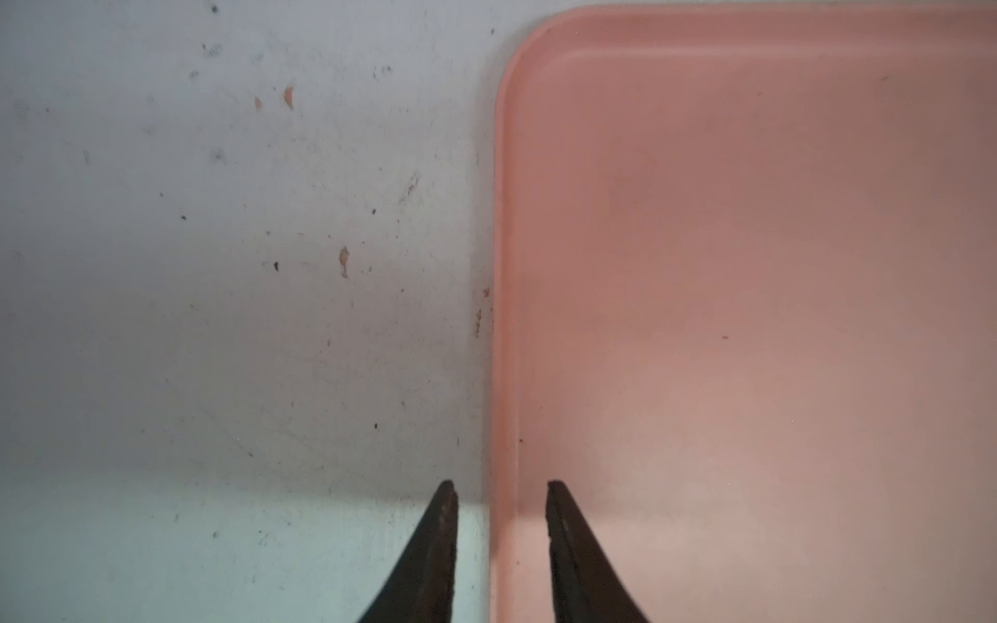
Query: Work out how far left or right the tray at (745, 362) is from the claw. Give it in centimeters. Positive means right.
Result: +8.7
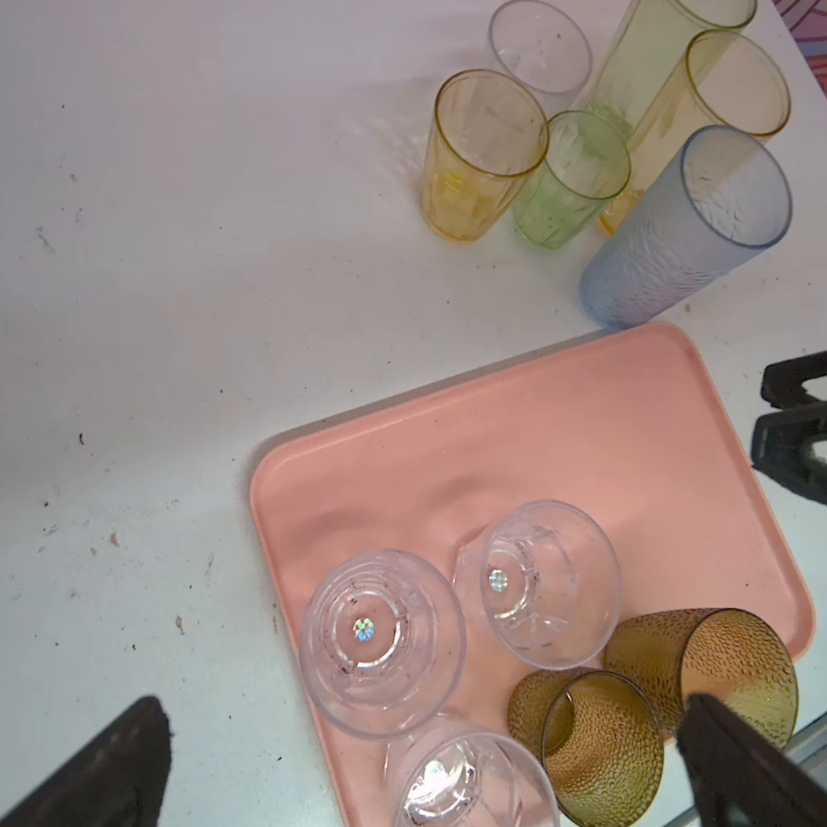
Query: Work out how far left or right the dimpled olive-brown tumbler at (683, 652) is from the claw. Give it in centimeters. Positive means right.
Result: +13.9
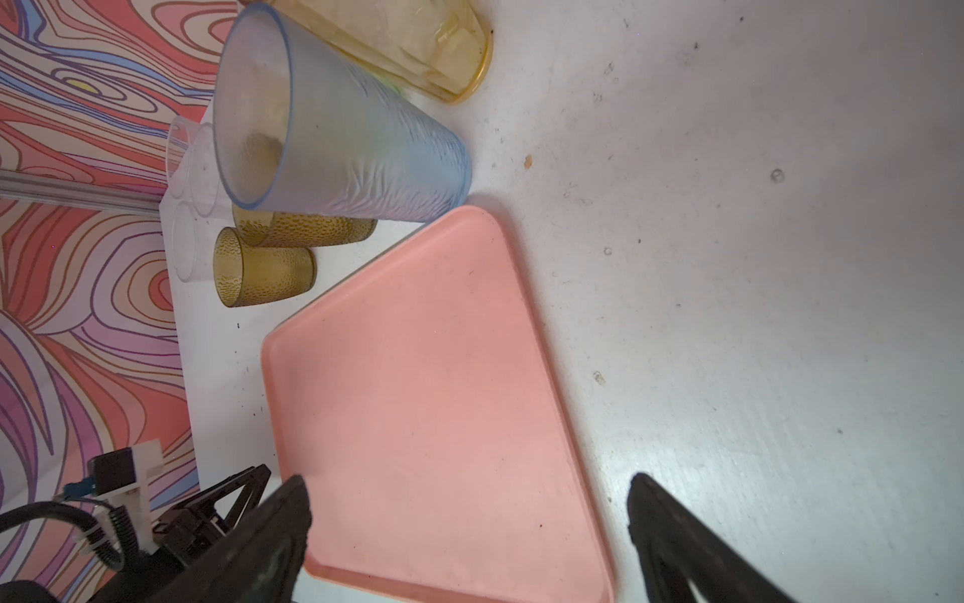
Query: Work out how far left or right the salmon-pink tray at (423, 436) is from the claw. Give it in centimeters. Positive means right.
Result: -3.8
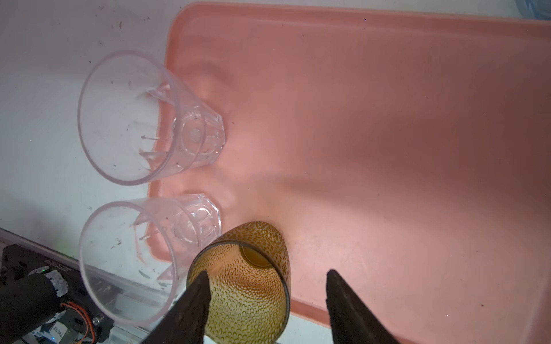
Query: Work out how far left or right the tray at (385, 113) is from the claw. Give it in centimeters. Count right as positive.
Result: +10.8
